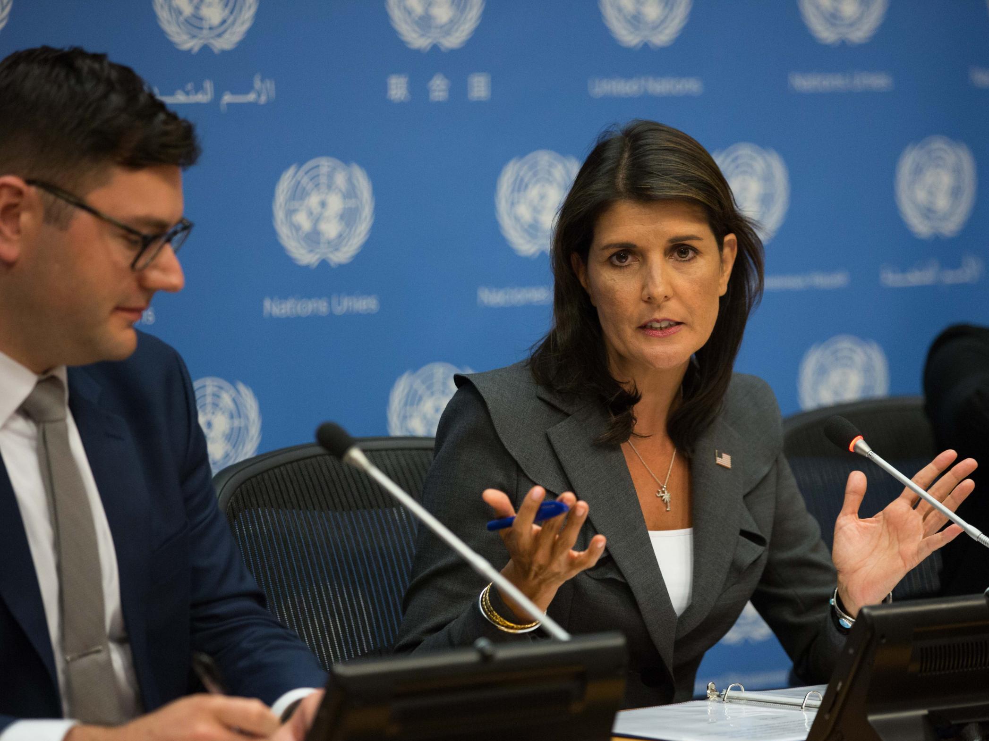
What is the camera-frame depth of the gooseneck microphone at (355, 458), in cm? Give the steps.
Opposite edges: (320, 424), (558, 640)
True size across the view ≈ 24.9 cm
Size in the image = √((558 - 320)² + (640 - 424)²) = 321 px
Focal length ≈ 7010 px
Distance = focal length · true size / size in the image = 7010 · 24.9 / 321 = 543.8 cm
